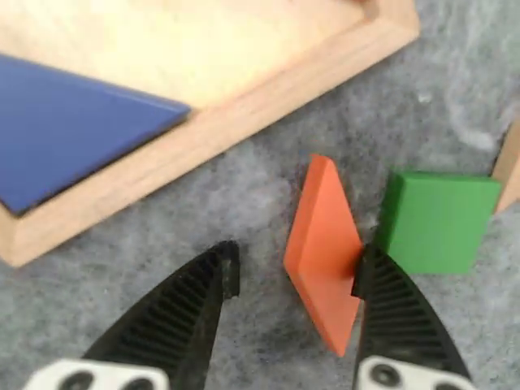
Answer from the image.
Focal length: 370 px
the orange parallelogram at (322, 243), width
2.5 centimetres

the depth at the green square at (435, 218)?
12.7 centimetres

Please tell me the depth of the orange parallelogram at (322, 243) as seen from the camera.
11.2 centimetres

